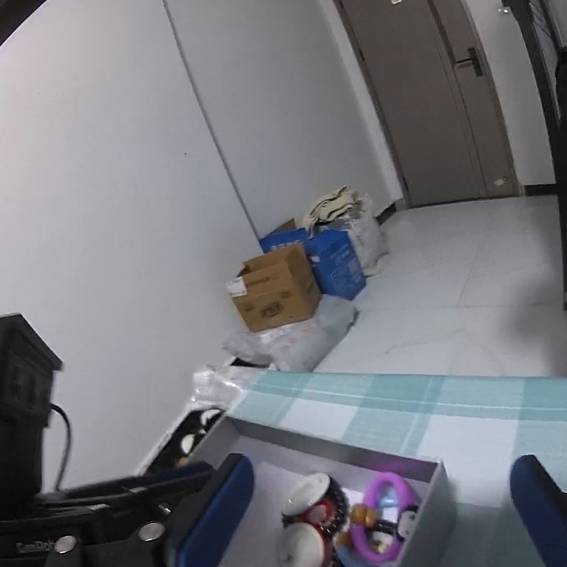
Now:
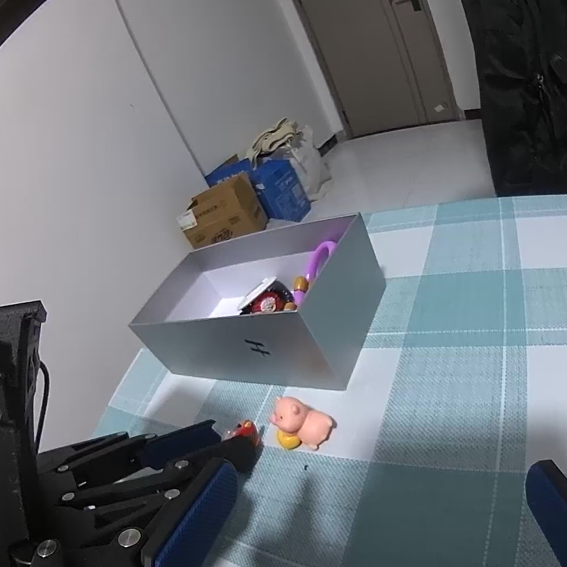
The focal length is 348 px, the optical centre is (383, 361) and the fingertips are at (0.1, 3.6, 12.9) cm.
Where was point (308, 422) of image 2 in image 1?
out of view
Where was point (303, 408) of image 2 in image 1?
out of view
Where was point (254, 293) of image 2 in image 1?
[306, 498]
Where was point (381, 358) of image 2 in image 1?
out of view
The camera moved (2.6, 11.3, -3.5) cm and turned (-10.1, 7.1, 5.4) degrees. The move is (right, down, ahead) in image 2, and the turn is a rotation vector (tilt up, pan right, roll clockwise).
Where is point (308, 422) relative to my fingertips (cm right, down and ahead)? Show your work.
Match in image 1: out of view, so can't triangulate
Depth by eye ~ 17.6 cm
Right of the camera ~ -3.9 cm
Down from the camera ~ 3.2 cm
From the fingertips = (right, down, depth) - fingertips = (-3.9, 3.2, 17.6) - (0.1, 3.6, 12.9) = (-4.0, -0.4, 4.7) cm
Would closing now pinch that exact spot? no
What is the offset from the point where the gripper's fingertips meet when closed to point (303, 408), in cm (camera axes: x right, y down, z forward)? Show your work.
Match in image 1: out of view, so can't triangulate
Depth by eye ~ 17.8 cm
Right of the camera = (x - centre x) * depth / focal length = (303 - 383) * 17.8 / 348 = -4.1 cm
Down from the camera = (y - centre y) * depth / focal length = (408 - 361) * 17.8 / 348 = 2.4 cm
From the fingertips = (right, down, depth) - fingertips = (-4.1, 2.4, 17.8) - (0.1, 3.6, 12.9) = (-4.2, -1.2, 4.9) cm
Would closing now pinch that exact spot? no
